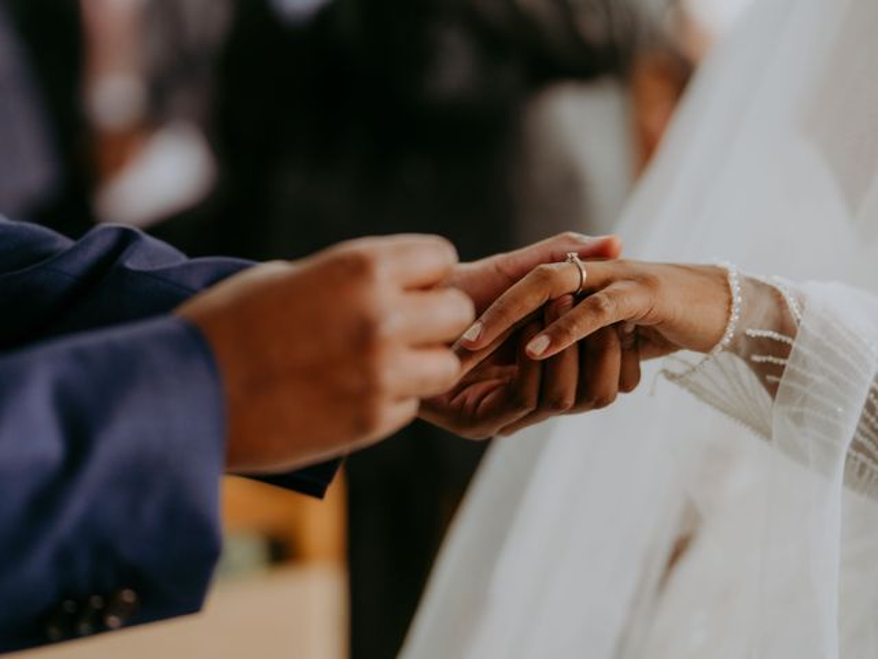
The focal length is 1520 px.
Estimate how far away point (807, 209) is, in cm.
95.5
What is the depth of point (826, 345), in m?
0.885
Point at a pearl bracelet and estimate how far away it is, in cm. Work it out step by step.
Pixel: (731, 308)
Edge pixels: (725, 349), (736, 265)
Size in the image = sqrt((736 - 725)^2 + (349 - 265)^2) = 85 px
Actual size ≈ 5.0 cm
Distance = focal length * actual size / size in the image = 1520 * 5.0 / 85 = 89.4 cm
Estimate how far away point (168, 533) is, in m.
0.724
